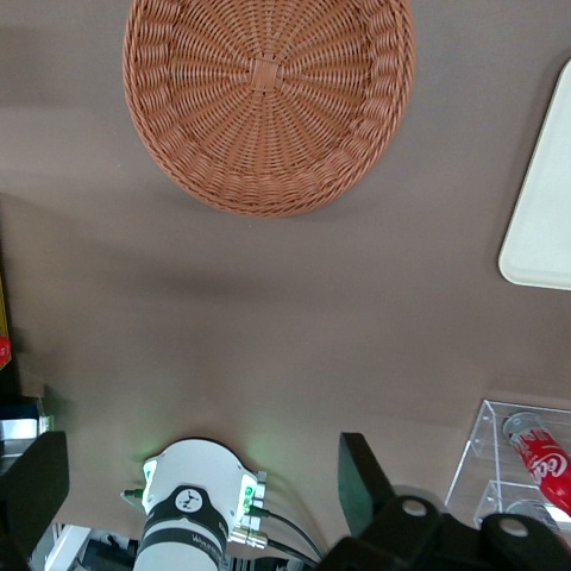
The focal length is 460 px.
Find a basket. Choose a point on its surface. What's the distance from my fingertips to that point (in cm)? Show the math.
Where the fingertips would meet: pixel (206, 439), depth: about 16.3 cm
Basket: pixel (265, 104), depth: about 51.5 cm
Ahead = object depth - fingertip depth = 51.5 - 16.3 = 35.2 cm
Right of the fingertips: about 4.0 cm
Down from the fingertips: about -26.2 cm
Total distance = sqrt(ahead^2 + right^2 + down^2) = sqrt(35.2^2 + 4.0^2 + (-26.2)^2) = 44.1 cm
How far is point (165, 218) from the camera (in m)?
0.593
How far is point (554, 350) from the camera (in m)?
0.608
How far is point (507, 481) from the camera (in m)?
0.692
